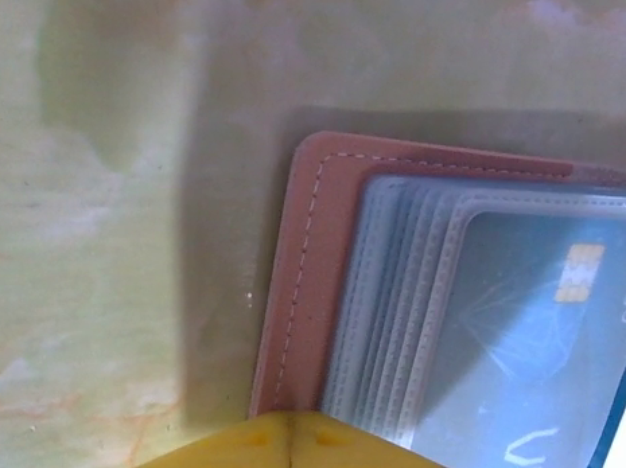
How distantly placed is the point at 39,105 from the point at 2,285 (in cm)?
2.3

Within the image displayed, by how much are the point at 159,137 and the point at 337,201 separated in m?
0.028

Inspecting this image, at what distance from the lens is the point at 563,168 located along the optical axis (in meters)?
0.116

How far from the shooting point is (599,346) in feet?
0.333

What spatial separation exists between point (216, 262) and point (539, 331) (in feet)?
0.187

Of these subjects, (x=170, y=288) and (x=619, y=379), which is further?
(x=619, y=379)

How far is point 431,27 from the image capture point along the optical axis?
0.087 meters

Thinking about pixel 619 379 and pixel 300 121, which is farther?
pixel 619 379

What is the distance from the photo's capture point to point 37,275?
66mm

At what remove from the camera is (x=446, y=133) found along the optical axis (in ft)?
0.314

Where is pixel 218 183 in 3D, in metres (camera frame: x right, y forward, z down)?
(-0.014, 0.075, -0.007)

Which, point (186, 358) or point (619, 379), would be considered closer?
point (186, 358)

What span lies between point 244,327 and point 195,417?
0.67 inches

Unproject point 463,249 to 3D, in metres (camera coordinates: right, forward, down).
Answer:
(0.023, 0.081, 0.002)

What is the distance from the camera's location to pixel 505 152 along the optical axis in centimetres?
10.5

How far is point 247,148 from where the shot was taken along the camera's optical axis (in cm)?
7.6

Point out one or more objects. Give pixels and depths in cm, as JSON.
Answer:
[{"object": "blue card", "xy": [540, 365], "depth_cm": 9.6}]

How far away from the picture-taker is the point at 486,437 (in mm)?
97
